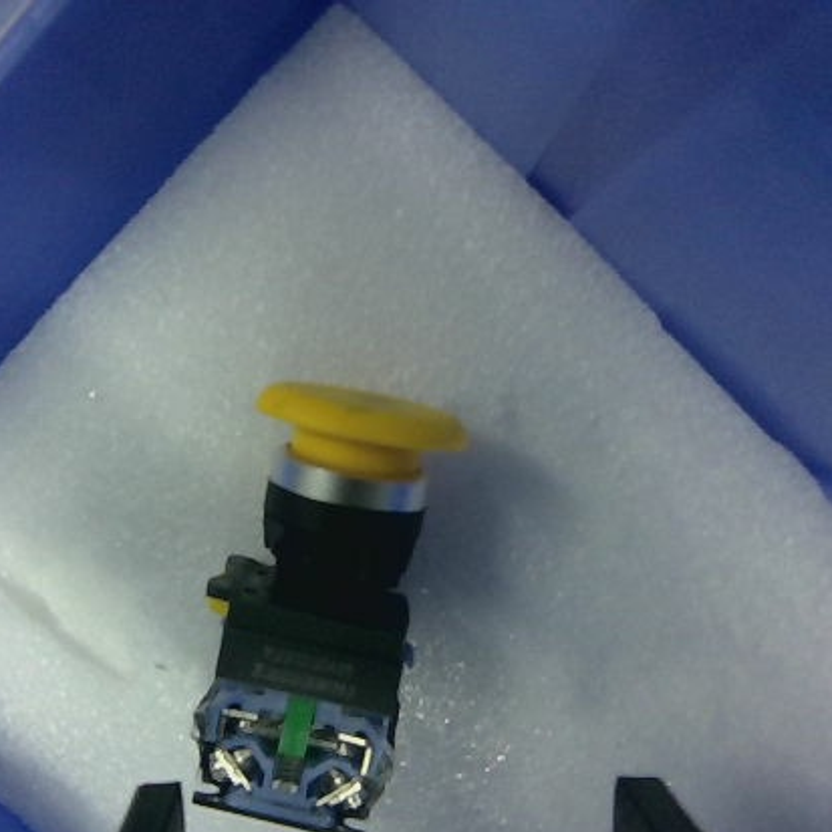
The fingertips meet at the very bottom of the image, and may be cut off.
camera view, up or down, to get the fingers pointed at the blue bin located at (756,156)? Up
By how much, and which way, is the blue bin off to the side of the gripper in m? Right by 0.037 meters
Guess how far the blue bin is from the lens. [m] 0.105 meters
